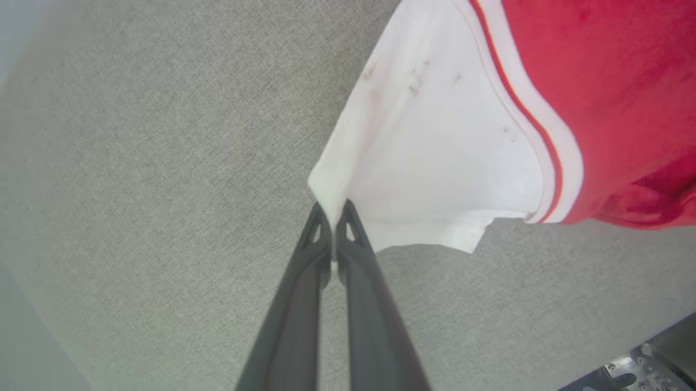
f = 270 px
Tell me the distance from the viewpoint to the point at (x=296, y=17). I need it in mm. 162mm
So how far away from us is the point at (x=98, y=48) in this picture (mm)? 195mm
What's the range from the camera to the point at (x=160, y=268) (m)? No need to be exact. 0.20m
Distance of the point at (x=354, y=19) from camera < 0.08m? No
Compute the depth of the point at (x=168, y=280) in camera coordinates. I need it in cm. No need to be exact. 20cm
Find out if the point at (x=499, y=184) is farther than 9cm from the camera Yes
